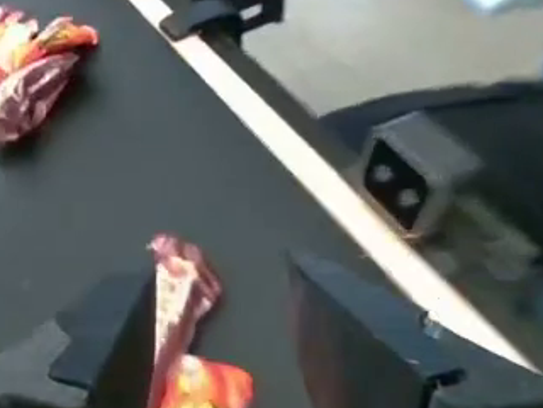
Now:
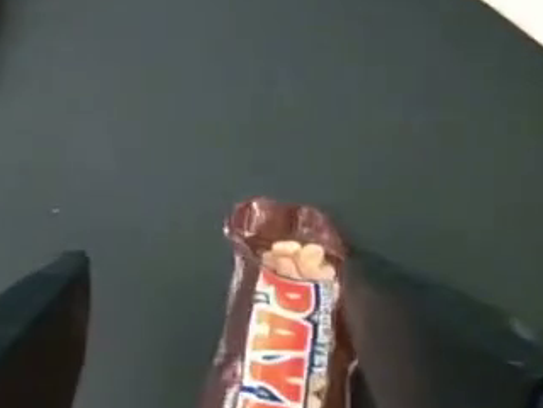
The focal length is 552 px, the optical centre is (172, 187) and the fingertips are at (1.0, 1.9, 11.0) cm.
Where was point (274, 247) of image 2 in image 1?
[170, 258]
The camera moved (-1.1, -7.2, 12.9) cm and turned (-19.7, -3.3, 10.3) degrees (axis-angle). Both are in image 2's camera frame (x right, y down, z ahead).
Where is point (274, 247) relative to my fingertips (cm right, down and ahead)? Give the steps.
Match in image 1: (170, 258)
Lens distortion: small
Without the rotation = (170, 258) rotated by (19.7, 3.3, -10.3) degrees = (198, 63)
Disparity in y = 63 - 247 = -184 px
Pixels from centre = 63 - 187 = -124 px
Depth = (focal length × move down - pixels from centre × move ahead) / disparity = (552 × (-7.2) - (-124) × 12.9) / (-184) = (-3974.4 - (-1599.6)) / (-184) = -2374.8 / (-184) = 12.9 cm
Right of the camera = (x - centre x) × depth / focal length = (274 - 172) × 12.9 / 552 = 2.4 cm
Down from the camera = (y - centre y) × depth / focal length = (247 - 187) × 12.9 / 552 = 1.4 cm
From the fingertips = (right, down, depth) - fingertips = (2.4, 1.4, 12.9) - (1.0, 1.9, 11.0) = (1.4, -0.5, 1.9) cm
Between the fingers? no
